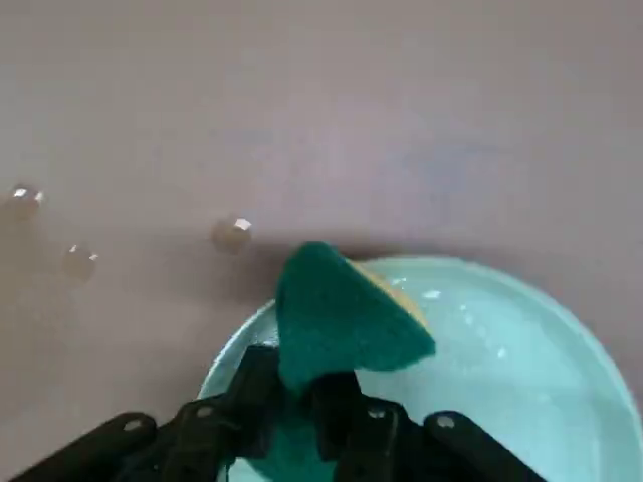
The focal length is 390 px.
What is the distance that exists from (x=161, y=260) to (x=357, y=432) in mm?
124

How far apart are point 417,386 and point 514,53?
0.488 feet

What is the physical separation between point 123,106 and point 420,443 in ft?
0.59

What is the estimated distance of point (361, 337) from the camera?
0.13m

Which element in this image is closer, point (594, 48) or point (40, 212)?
point (594, 48)

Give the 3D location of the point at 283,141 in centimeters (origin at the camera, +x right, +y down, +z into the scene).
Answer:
(-1.8, -4.6, 17.1)

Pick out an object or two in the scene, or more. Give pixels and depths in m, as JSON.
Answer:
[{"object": "pale blue-green IKEA plate", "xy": [507, 376], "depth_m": 0.166}, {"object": "sponge", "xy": [342, 317], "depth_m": 0.129}]

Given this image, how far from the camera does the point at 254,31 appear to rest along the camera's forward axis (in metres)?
0.17

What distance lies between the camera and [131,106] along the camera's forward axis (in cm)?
17.5

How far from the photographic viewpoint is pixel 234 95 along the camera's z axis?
171 millimetres

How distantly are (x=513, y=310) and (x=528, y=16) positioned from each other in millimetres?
123

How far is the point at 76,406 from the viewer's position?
184 millimetres

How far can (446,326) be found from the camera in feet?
0.55

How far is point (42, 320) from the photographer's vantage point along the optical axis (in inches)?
7.20

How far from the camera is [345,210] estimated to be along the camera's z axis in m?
0.17

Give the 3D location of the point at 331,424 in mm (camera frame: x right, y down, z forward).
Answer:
(2, 49, 106)

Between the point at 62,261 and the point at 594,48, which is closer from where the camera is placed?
the point at 594,48
